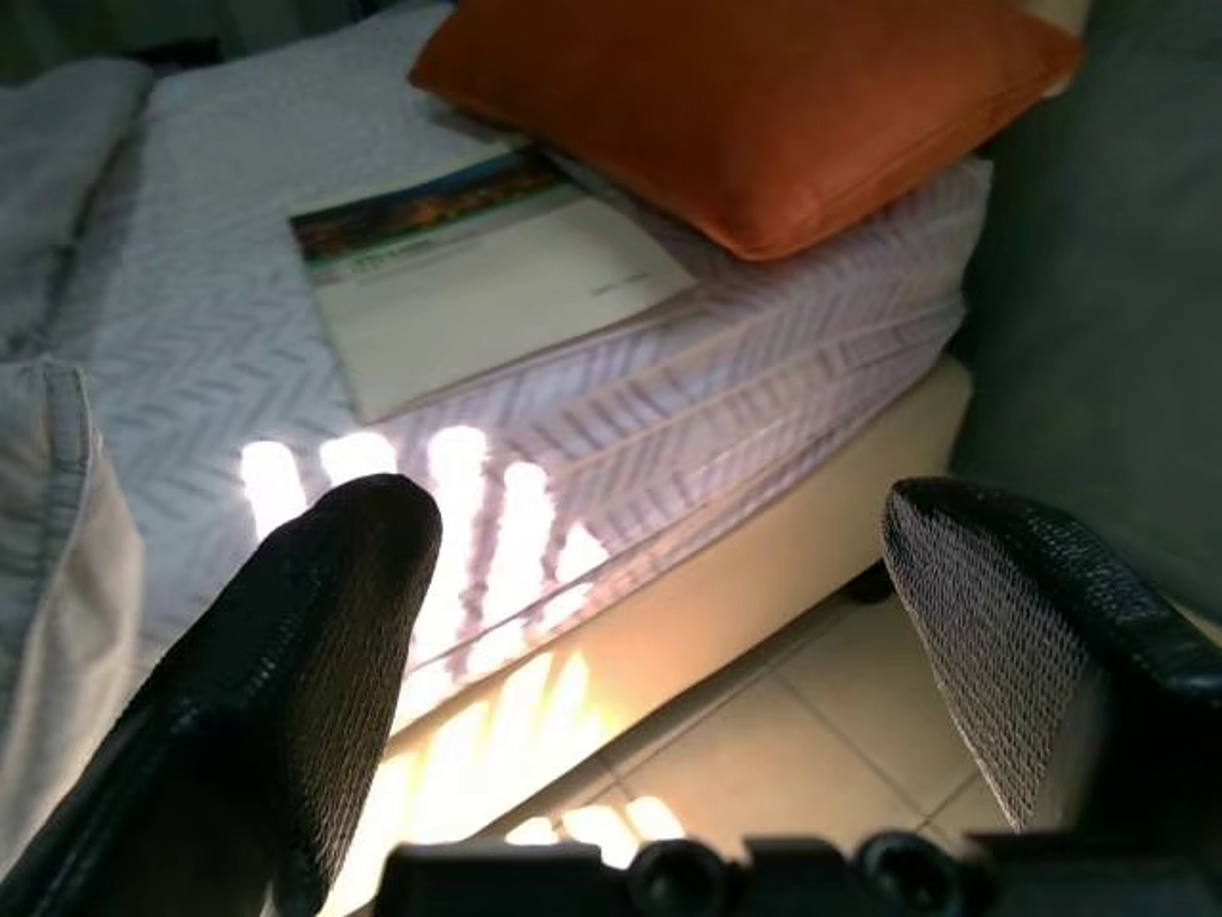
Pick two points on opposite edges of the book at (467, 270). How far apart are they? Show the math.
True size ≈ 20.3 cm
Opposite edges: (326, 321), (622, 216)
Apparent size = √((622 − 326)² + (321 − 216)²) = 314 px
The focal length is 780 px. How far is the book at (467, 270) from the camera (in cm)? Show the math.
Distance from the camera = focal length × true size / apparent size = 780 × 20.3 / 314 = 50.4 cm
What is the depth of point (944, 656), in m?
0.088
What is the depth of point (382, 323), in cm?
46.1
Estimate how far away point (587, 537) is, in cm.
46.9
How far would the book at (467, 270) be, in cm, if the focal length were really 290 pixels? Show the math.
Distance from the camera = focal length × true size / apparent size = 290 × 20.3 / 314 = 18.7 cm
